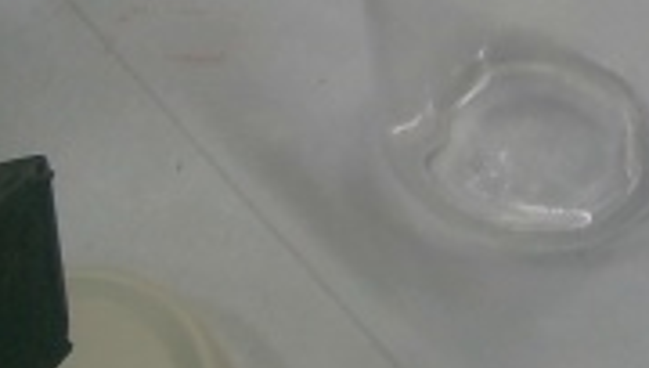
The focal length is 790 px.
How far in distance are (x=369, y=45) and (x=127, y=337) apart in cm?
11.9

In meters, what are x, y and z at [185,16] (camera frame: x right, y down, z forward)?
(-0.048, -0.059, 0.274)

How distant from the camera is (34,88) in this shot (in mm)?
261

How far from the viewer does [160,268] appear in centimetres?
21.0

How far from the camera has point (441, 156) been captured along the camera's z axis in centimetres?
22.0

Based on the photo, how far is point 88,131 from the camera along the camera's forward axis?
24.5 cm

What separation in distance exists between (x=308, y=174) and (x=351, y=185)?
13 mm

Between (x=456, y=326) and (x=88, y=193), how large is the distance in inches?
4.42

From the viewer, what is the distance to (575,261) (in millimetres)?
193

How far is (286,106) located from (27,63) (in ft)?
0.312

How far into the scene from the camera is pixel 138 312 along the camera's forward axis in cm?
18.0

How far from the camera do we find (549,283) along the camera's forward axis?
19.1 cm

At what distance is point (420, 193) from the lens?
0.700ft

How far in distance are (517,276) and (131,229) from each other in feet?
0.343

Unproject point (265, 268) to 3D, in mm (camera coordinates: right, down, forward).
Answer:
(-15, 22, 205)

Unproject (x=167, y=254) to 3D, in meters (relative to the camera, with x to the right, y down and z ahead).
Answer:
(-0.041, 0.018, 0.213)

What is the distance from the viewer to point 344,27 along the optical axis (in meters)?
0.260

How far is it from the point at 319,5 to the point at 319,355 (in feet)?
0.426
